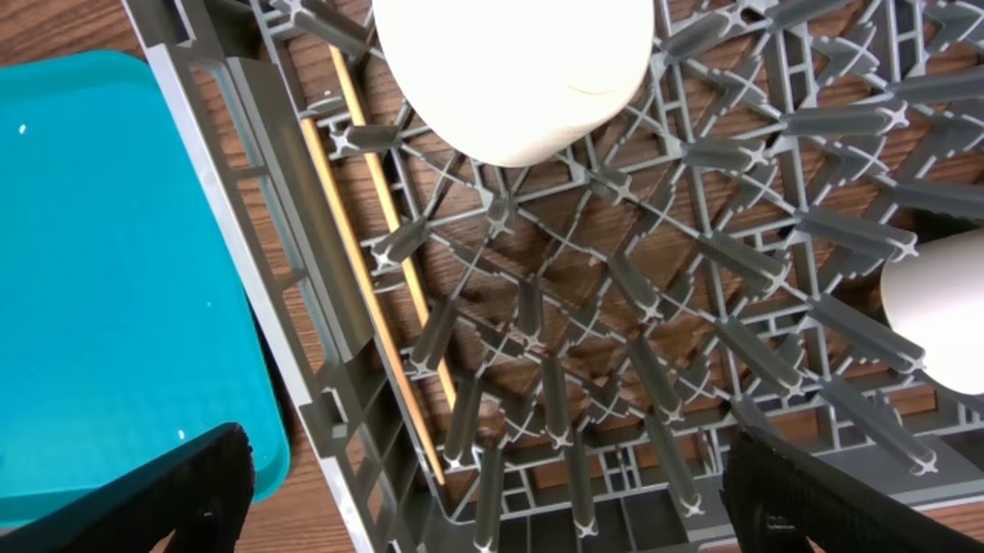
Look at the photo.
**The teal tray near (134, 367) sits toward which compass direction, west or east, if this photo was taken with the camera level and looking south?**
east

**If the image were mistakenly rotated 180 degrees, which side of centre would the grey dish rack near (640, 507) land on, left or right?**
left

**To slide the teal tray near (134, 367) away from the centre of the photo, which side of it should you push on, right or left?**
right

